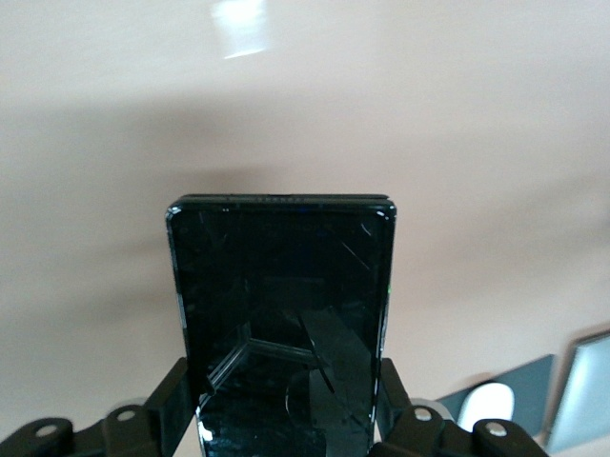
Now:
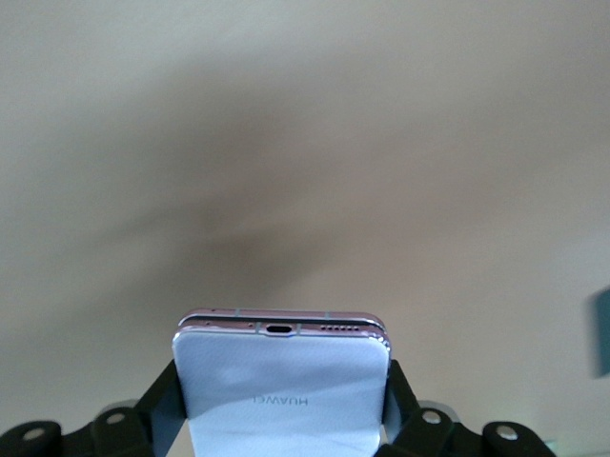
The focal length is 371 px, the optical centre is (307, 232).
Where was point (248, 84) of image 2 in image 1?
[73, 152]
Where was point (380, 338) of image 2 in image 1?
moved
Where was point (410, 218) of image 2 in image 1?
hidden
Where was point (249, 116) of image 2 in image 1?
[70, 183]
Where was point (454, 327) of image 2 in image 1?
hidden
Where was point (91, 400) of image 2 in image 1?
out of view
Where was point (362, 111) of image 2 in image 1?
hidden
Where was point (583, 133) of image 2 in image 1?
[416, 263]
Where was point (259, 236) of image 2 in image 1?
[68, 300]
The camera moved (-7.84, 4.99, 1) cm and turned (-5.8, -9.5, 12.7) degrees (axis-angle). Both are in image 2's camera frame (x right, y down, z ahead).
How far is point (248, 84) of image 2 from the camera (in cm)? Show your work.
Match in image 1: (73, 152)
Lens distortion: small
Without the rotation = (73, 152) rotated by (5.8, 9.5, -12.7) degrees = (133, 165)
Disparity in x = 133 - 248 = -115 px
Pixels from centre = 133 - 307 = -174 px
Depth = (focal length * move right - pixels from centre * move ahead) / disparity = (371 * (-7.84) - (-174) * 1) / (-115) = (-2908.64 - (-174)) / (-115) = -2734.64 / (-115) = 23.8 cm
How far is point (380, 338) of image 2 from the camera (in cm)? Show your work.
Match in image 1: it moved, so can't triangulate
Depth ≈ 12.8 cm
